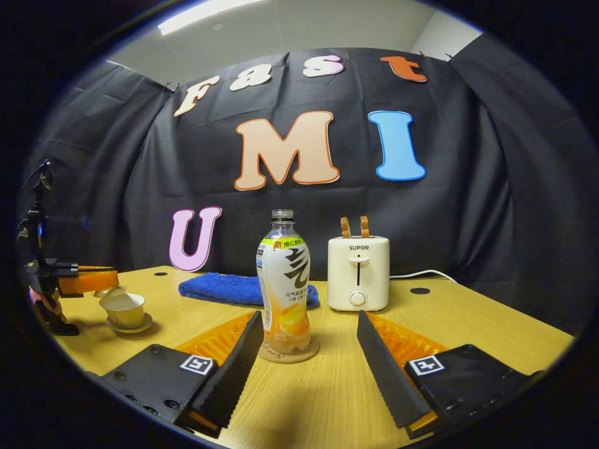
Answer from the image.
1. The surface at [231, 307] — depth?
The camera is 401 millimeters from the surface at [231, 307].
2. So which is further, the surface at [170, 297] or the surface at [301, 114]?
The surface at [301, 114], I'd say.
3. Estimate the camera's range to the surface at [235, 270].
It's roughly 778 millimeters from the lens.
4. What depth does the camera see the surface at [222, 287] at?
Close to 460 millimeters.
